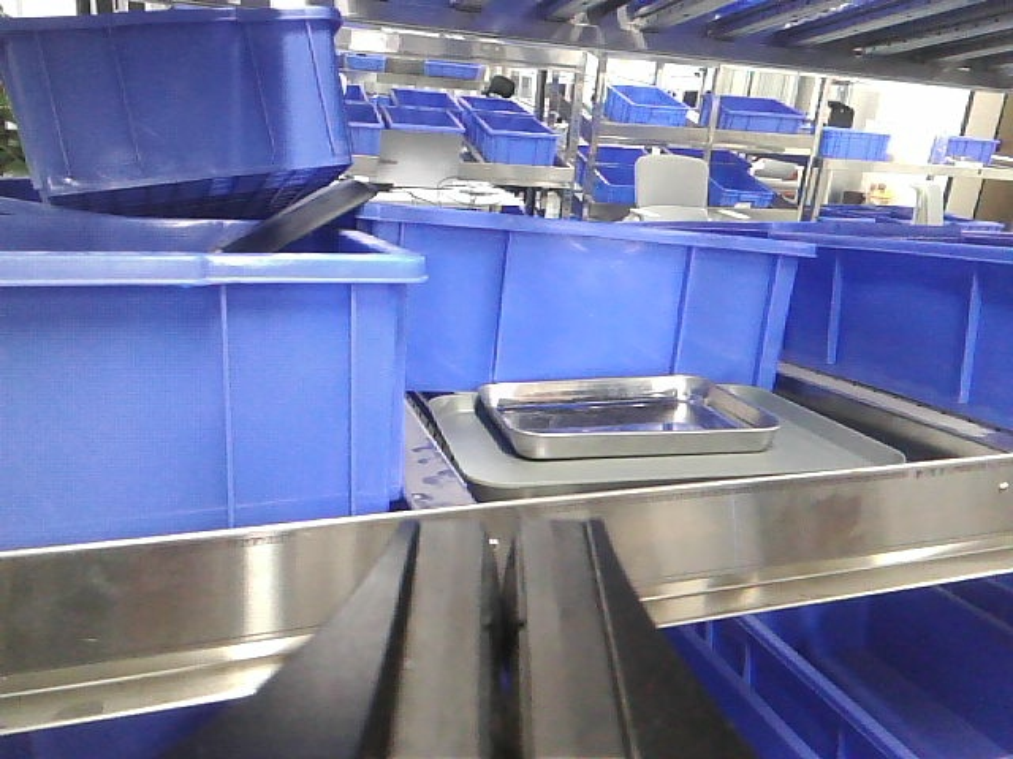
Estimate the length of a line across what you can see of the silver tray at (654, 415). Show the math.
Actual span ≈ 24.0 cm
Endpoints: (492, 421), (767, 411)
Span in pixels = √((767 − 492)² + (421 − 411)²) = 275 px
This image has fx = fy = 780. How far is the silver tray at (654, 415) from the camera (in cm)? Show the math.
Distance from the camera = focal length × actual span ÷ span in pixels = 780 × 24.0 ÷ 275 = 68.1 cm
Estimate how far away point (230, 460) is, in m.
0.434
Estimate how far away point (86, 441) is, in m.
0.406
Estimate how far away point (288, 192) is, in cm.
98.9
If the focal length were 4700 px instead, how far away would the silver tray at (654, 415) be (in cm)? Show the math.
Distance from the camera = focal length × actual span ÷ span in pixels = 4700 × 24.0 ÷ 275 = 410.2 cm
